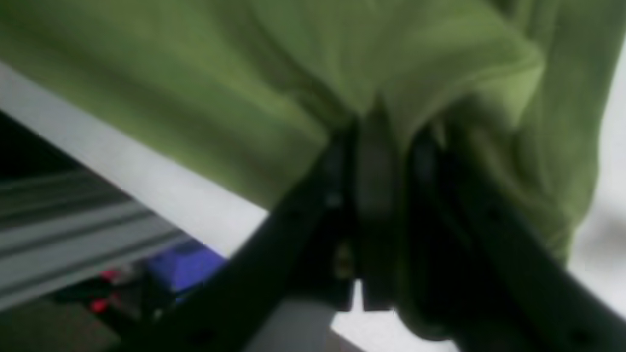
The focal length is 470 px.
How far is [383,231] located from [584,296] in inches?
1.61

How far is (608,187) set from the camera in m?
0.14

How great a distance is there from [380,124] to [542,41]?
48mm

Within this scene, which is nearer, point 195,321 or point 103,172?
point 195,321

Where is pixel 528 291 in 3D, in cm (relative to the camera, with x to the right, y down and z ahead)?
(3.0, 1.6, 6.2)

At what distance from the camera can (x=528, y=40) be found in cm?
11.1

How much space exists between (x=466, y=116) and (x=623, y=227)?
0.248 feet

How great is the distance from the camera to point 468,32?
0.372 feet

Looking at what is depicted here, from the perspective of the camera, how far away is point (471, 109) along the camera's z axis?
11.4 cm

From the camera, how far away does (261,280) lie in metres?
0.07

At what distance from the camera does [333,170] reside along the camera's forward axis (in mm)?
99

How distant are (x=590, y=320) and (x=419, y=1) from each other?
89 millimetres

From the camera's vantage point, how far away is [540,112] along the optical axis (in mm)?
117

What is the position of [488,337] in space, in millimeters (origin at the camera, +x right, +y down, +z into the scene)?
(29, 27, 73)

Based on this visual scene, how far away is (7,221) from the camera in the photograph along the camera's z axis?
1.123 ft

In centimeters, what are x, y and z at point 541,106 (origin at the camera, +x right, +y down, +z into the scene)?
(6.1, -1.8, 11.6)

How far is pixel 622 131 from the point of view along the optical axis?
0.442 feet
